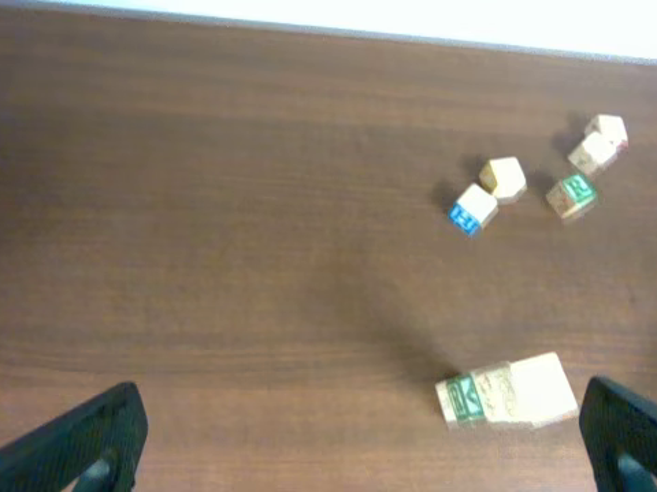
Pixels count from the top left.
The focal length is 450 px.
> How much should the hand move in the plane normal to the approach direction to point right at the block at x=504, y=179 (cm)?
right by 14.0 centimetres / down by 6.4 centimetres
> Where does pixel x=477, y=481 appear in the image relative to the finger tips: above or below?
below
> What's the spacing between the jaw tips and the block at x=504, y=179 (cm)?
39.5 centimetres
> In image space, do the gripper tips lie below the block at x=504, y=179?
yes
